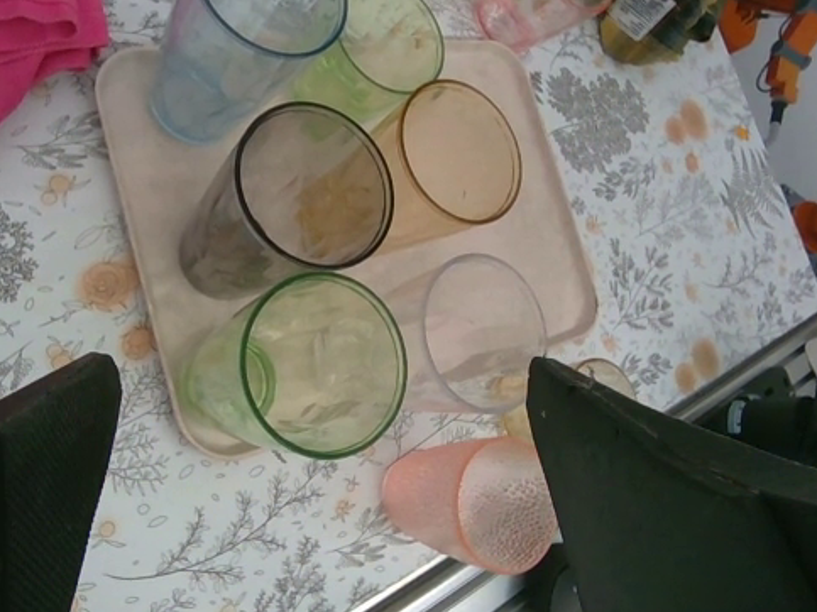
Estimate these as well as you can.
- How far in front of the tool tip does the pale blue tumbler near (263, 0) sit along the gripper's pointing direction, ignoring sideways offset? A rough figure will do.
- That'd be 10 inches.
- Quick one: fingertip distance to the tray near (161, 173)? A rough figure will do.
- About 12 inches.
- For alignment with the pale blue tumbler near (263, 0), is a rightward move of the end effector required?
- no
